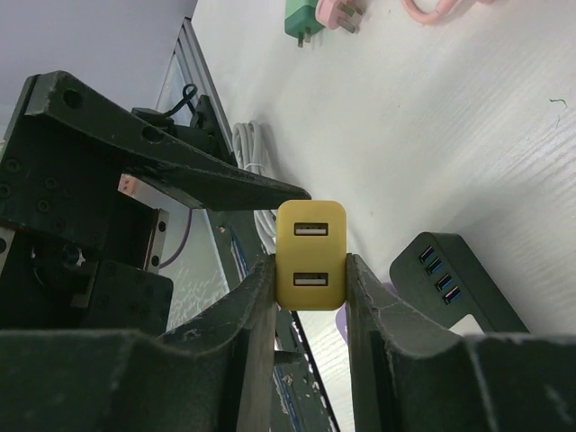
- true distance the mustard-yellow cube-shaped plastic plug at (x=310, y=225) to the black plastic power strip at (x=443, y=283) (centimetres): 13.6
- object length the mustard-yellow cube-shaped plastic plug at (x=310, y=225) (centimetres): 3.9
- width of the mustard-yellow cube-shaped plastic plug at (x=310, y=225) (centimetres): 2.5
